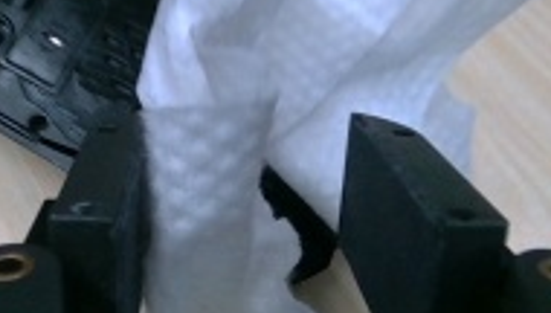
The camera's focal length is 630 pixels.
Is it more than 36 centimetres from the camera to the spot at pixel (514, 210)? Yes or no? No
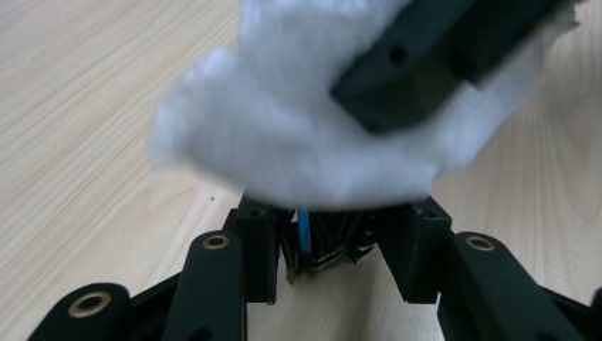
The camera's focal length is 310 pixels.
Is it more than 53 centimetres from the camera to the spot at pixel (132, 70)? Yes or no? No
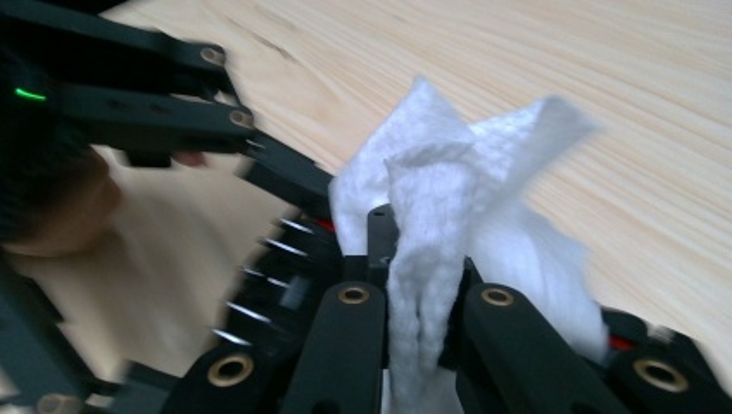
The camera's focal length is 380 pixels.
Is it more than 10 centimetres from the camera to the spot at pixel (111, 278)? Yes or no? Yes
